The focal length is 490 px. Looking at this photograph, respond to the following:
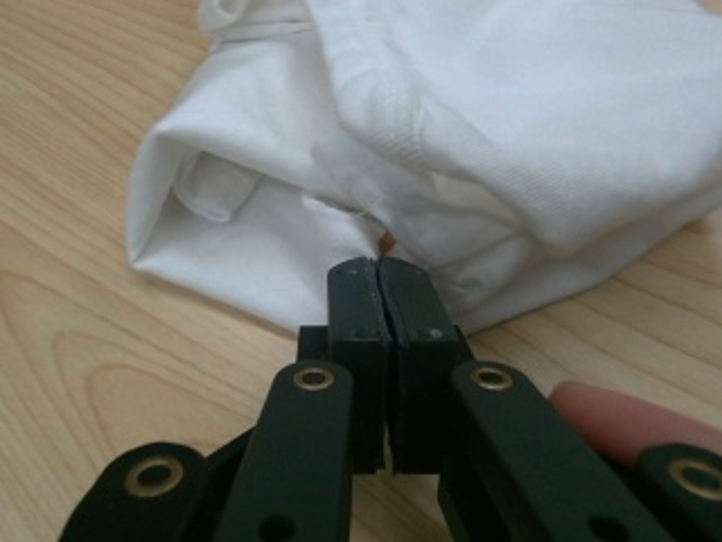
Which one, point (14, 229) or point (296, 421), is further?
point (14, 229)

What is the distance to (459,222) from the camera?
3.59 inches

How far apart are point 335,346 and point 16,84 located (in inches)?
6.77

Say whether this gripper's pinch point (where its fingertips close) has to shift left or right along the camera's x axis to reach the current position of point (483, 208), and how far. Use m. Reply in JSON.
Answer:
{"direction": "right", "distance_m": 0.020}

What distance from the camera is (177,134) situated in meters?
0.10

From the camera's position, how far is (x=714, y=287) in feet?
0.38

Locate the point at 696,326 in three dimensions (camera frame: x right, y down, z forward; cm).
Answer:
(7.3, 1.2, 11.1)

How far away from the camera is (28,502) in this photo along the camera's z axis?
9.5 centimetres

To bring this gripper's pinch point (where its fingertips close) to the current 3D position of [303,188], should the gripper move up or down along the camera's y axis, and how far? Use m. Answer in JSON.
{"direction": "up", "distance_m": 0.023}

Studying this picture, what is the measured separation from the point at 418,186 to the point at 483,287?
0.074 feet

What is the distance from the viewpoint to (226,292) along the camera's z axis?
0.10m

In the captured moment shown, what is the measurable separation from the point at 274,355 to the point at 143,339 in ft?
0.11

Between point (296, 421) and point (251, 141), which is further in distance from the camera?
point (251, 141)

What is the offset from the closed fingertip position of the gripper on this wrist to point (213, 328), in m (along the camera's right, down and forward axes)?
(-0.038, 0.007, 0.002)

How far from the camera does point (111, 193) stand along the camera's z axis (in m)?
0.14

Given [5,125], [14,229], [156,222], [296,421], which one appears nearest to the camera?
[296,421]

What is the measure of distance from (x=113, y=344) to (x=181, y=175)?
0.04m

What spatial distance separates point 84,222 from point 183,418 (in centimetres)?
6.7

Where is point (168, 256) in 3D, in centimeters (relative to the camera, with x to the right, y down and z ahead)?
(-4.3, -0.3, 10.6)

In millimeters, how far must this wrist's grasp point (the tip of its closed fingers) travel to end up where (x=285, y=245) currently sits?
24

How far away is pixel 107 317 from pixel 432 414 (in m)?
0.09

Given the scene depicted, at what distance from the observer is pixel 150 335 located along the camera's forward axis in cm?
11.4

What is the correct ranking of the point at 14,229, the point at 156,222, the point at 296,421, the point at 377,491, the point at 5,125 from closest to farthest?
the point at 296,421 → the point at 377,491 → the point at 156,222 → the point at 14,229 → the point at 5,125

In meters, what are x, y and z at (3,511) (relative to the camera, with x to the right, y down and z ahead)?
(-0.072, 0.049, 0.095)

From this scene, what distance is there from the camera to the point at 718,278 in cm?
11.7

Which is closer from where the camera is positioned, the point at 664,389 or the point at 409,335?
the point at 409,335

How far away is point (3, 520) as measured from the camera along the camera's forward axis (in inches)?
3.69
